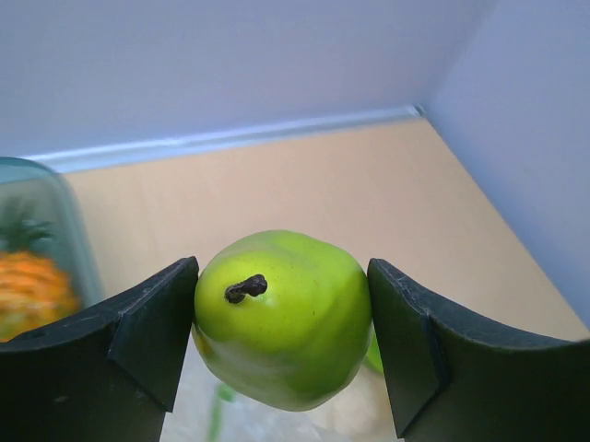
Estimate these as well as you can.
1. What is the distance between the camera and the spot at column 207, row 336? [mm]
Roughly 118 mm
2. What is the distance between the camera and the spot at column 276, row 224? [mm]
Roughly 553 mm
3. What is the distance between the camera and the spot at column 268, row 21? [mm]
Roughly 481 mm
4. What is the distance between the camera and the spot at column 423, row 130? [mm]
Roughly 771 mm
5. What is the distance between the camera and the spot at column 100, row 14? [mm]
Roughly 394 mm
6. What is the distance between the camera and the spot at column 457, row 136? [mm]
Roughly 760 mm
